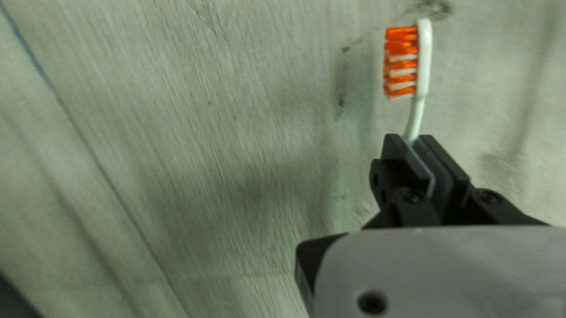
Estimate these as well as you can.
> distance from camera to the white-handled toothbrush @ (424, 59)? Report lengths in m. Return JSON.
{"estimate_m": 0.119}
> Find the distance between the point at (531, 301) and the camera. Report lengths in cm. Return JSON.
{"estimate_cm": 6.5}
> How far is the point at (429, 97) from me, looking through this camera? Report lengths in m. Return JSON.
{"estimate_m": 0.168}
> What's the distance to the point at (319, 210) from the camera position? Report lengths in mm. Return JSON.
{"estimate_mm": 214}
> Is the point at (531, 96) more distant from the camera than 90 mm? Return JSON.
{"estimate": true}
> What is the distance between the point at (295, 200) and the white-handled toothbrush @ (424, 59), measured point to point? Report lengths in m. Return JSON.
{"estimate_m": 0.121}
